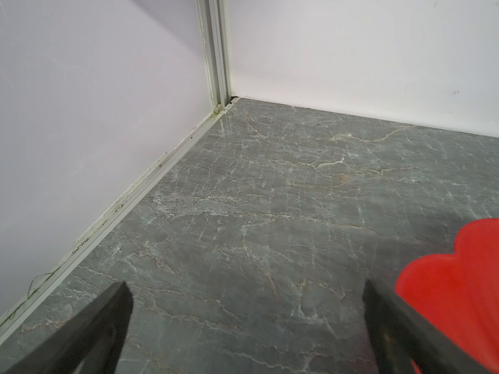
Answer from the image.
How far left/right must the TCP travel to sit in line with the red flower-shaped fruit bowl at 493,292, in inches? right: 7.1 inches
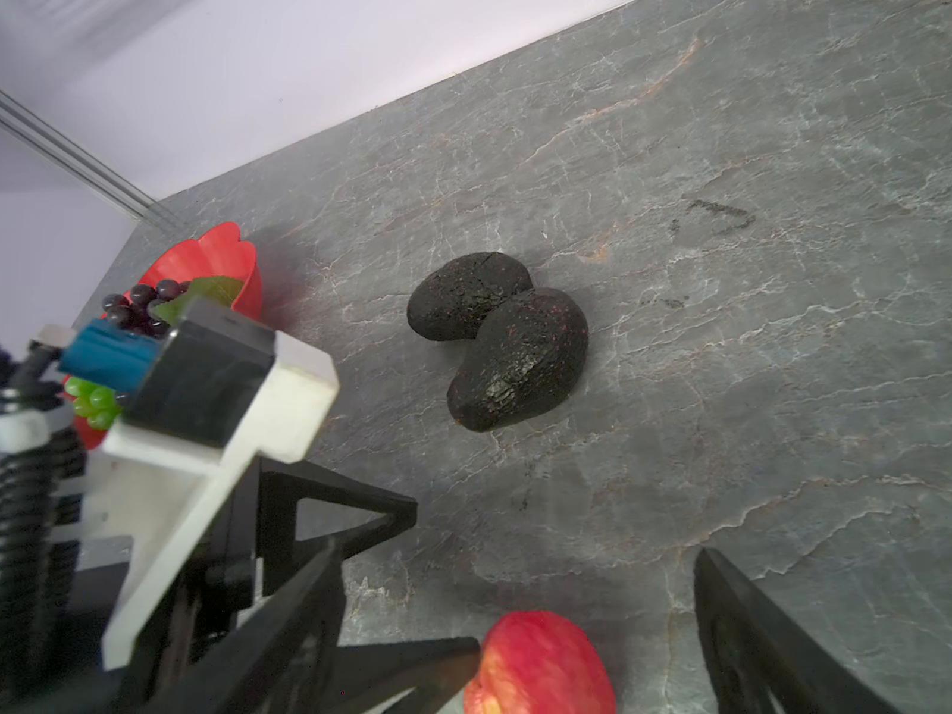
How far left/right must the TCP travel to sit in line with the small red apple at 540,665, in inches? right: 0.4 inches
